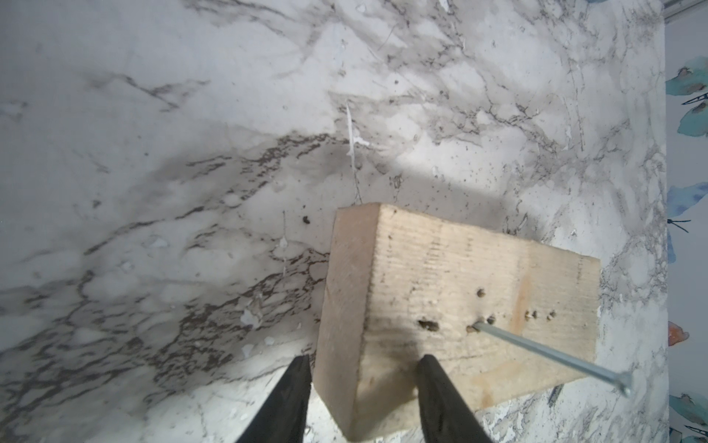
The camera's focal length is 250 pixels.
> Determine the axial distance between the fingertips and the wood block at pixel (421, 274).
0.016 m
> Across and up/down, how far is the wood block from where the TCP is pointing?
right: 0.025 m, then up: 0.028 m
